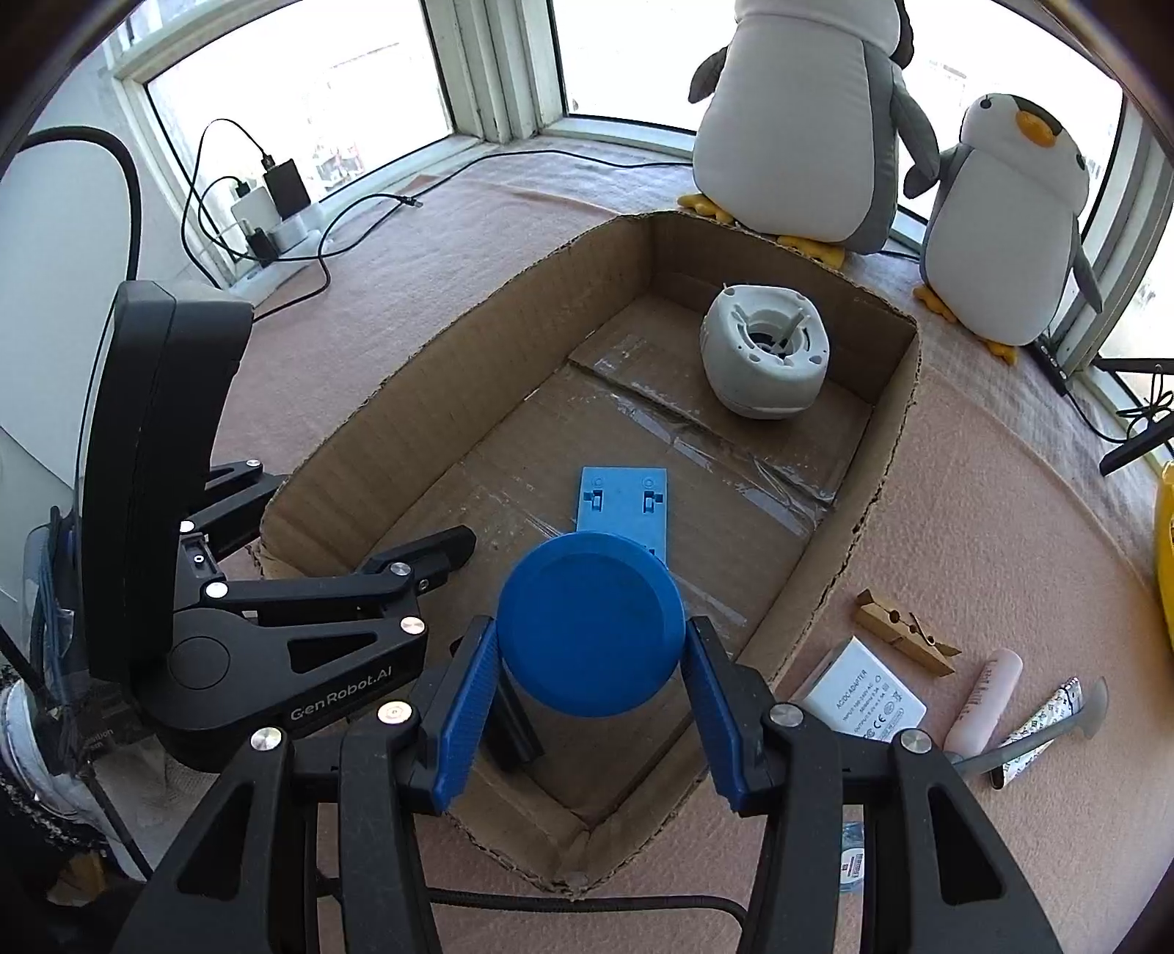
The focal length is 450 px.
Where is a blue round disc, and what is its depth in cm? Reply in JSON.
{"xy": [588, 614], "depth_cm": 11.0}
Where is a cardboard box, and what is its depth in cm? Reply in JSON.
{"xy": [572, 369], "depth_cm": 23.5}
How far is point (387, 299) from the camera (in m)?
0.299
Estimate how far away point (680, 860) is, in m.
0.130
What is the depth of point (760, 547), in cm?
18.0
